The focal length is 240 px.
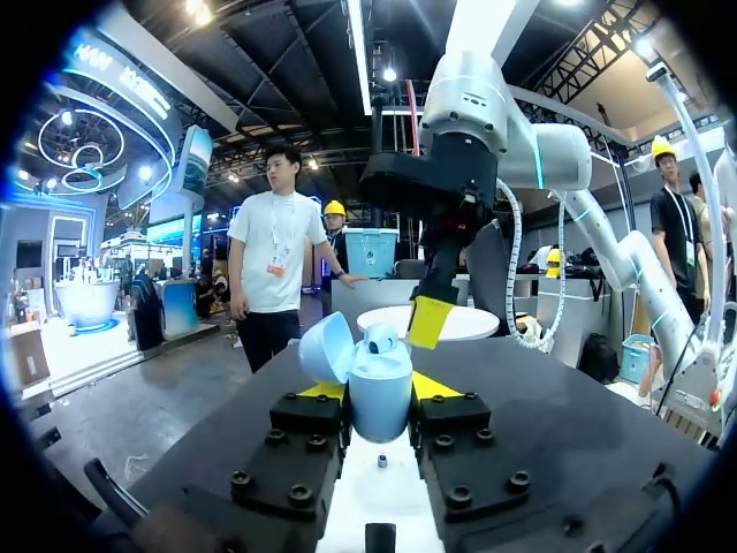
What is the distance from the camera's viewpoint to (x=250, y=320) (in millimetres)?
1024

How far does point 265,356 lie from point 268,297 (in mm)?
304

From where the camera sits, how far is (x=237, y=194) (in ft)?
18.116

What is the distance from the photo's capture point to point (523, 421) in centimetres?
25.4

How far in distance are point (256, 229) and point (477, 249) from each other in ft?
3.675

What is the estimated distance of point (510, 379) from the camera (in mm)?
389

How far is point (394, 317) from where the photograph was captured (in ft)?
3.759

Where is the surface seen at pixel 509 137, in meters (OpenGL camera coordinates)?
(0.153, 0.170, -0.218)

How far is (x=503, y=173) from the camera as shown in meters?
0.253

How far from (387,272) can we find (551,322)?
1.576 metres

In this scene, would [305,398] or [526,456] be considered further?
[526,456]

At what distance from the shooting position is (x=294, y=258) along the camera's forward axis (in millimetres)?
1114

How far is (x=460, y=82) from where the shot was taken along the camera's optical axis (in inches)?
6.91

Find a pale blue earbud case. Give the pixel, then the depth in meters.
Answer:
(380, 406), 0.087 meters

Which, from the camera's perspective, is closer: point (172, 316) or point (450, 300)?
point (450, 300)

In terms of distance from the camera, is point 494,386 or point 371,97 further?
point 371,97

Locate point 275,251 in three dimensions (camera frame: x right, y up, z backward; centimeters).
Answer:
(-48.0, 14.0, -104.4)

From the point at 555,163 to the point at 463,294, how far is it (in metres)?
1.371

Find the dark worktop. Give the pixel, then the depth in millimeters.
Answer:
(553, 393), 304 millimeters
